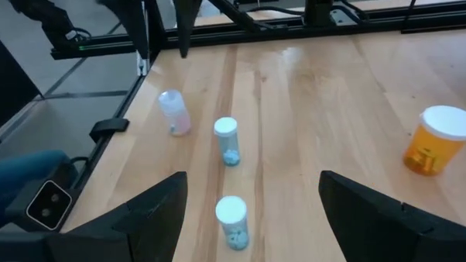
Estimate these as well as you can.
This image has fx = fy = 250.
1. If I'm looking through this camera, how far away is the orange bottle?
23.5 cm
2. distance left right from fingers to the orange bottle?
19.7 cm to the right
